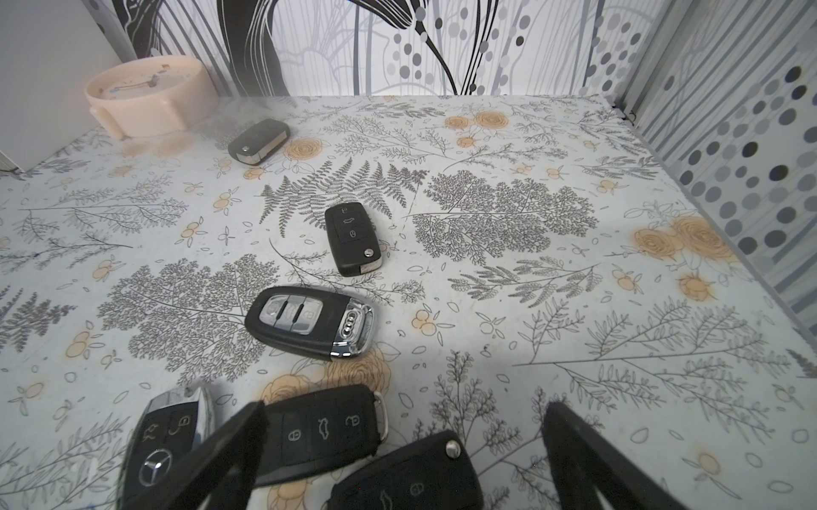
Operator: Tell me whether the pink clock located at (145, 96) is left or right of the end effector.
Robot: Left.
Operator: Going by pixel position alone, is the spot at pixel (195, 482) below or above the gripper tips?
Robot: Below.
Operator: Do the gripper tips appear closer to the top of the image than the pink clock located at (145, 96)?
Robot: No.
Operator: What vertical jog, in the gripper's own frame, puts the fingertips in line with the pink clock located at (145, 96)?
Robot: Up by 3.7 inches.
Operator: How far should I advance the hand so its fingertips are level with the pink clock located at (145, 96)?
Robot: 10.9 inches.
